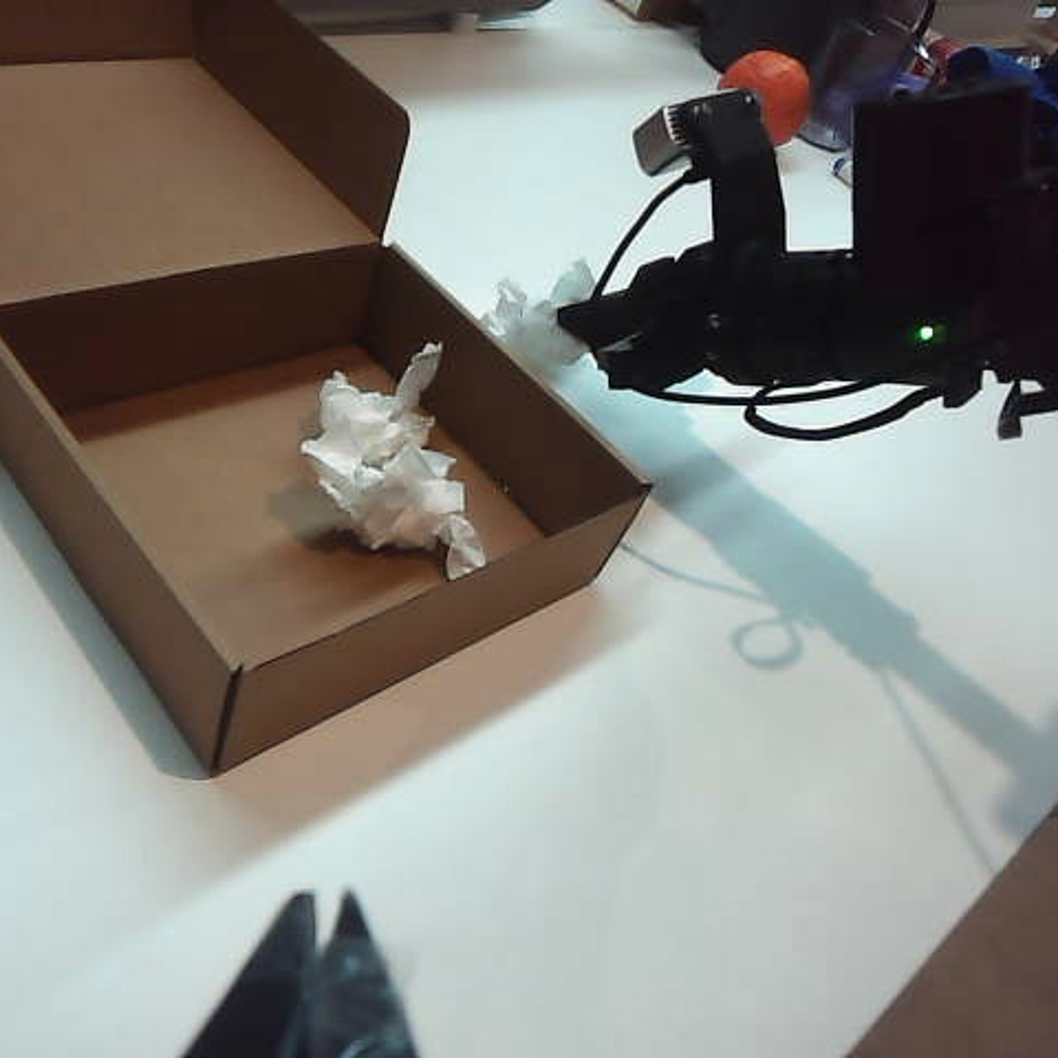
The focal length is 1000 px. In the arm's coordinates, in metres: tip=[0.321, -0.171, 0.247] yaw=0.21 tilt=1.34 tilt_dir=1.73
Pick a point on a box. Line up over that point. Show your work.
Box: at (150, 181)
Spot straight below the gripper: below the image
Gap right in the image ~ -0.095 m
Gap up in the image ~ 0.410 m
Image right, in the arm's axes = (cos(yaw), sin(yaw)) = (cos(0.21), sin(0.21)) = (0.978, 0.208)
Image up, in the arm's axes = (-sin(yaw), cos(yaw)) = (-0.208, 0.978)
Move = gap right * image right + gap up * image up = -0.095 * (0.978, 0.208) + 0.410 * (-0.208, 0.978) = (-0.178, 0.381) m
New position = tip + move = (0.321, -0.171) + (-0.178, 0.381) = (0.143, 0.210) m
Distance to move = sqrt((-0.178)**2 + 0.381**2) = 0.421 m
Already lined up (within 0.02 m)? 0.421 >= 0.02, so no
